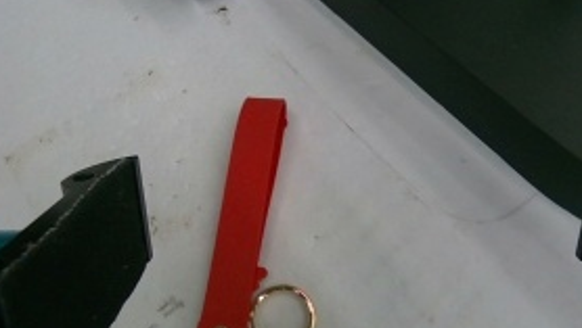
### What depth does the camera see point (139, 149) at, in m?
0.197 meters.

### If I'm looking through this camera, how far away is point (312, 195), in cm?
18.3 centimeters.

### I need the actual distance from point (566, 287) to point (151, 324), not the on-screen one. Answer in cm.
14.9 centimeters.

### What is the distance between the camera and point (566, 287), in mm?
160 millimeters.

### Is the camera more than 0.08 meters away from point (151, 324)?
Yes.

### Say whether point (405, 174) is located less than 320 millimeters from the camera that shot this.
Yes.

